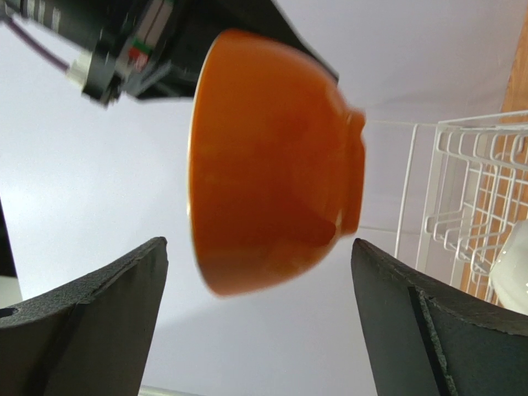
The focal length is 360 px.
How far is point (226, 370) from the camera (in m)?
0.819
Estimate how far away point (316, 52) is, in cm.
55.8
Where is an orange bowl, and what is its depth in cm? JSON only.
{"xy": [276, 149], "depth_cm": 12.1}
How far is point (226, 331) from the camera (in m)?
0.779
